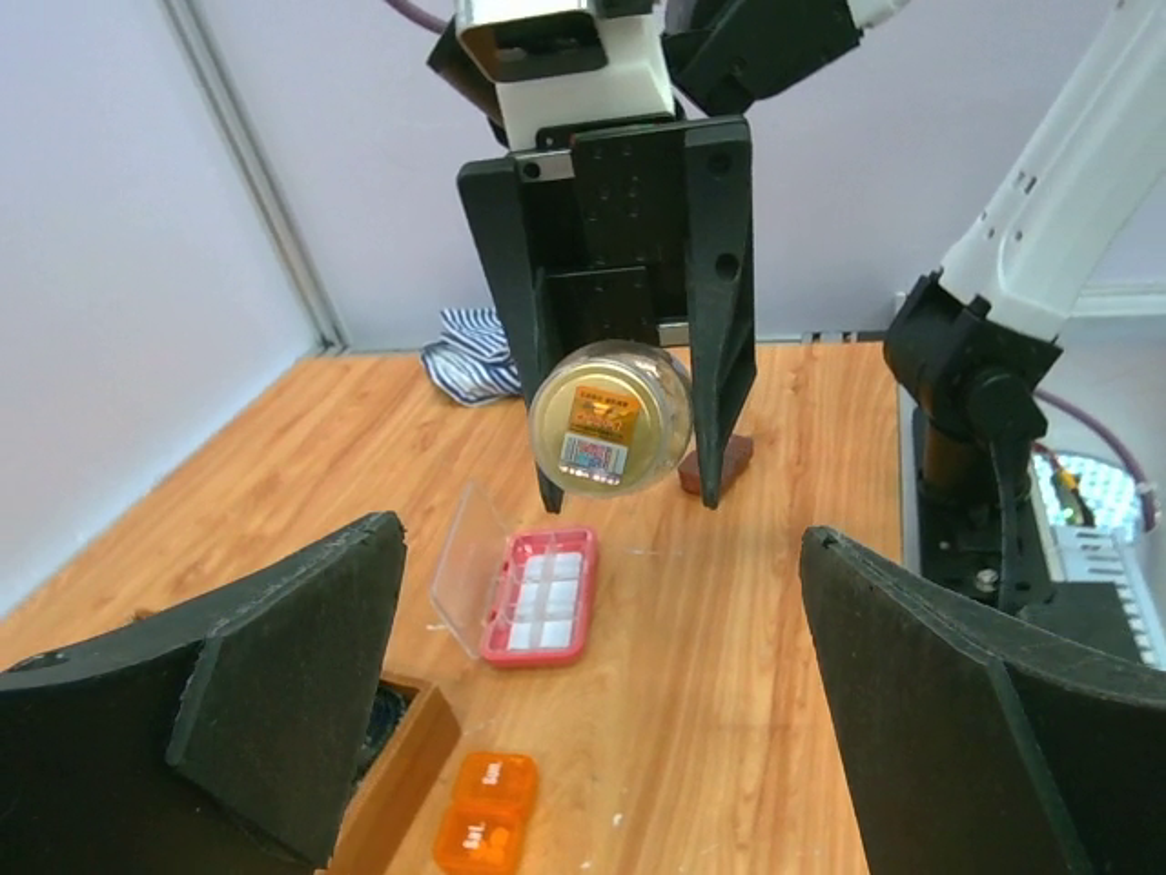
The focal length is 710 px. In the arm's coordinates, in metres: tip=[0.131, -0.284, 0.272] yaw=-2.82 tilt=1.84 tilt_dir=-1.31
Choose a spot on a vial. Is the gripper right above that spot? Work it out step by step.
Vial: at (613, 409)
Going straight down, the gripper lands: below the image
Error right in the image ≈ 0.004 m
Error up in the image ≈ 0.053 m
Image right, in the arm's axes = (cos(yaw), sin(yaw)) = (cos(-2.82), sin(-2.82)) = (-0.949, -0.316)
Image up, in the arm's axes = (-sin(yaw), cos(yaw)) = (0.316, -0.949)
Move = error right × image right + error up × image up = 0.004 × (-0.949, -0.316) + 0.053 × (0.316, -0.949) = (0.013, -0.052) m
Goal = tip + move = (0.131, -0.284) + (0.013, -0.052) = (0.144, -0.336) m
Distance to move = √(0.013² + (-0.052)²) = 0.054 m
Lined up (within 0.02 m)? 0.054 ≥ 0.02, so no
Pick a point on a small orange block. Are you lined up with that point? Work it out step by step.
Small orange block: at (496, 782)
Going straight down, the gripper lands: below the image
Error right in the image ≈ -0.102 m
Error up in the image ≈ 0.090 m
Image right, in the arm's axes = (cos(yaw), sin(yaw)) = (cos(-2.82), sin(-2.82)) = (-0.949, -0.316)
Image up, in the arm's axes = (-sin(yaw), cos(yaw)) = (0.316, -0.949)
Move = error right × image right + error up × image up = -0.102 × (-0.949, -0.316) + 0.090 × (0.316, -0.949) = (0.125, -0.053) m
Goal = tip + move = (0.131, -0.284) + (0.125, -0.053) = (0.256, -0.337) m
Distance to move = √(0.125² + (-0.053)²) = 0.136 m
Lined up (within 0.02 m)? 0.136 ≥ 0.02, so no
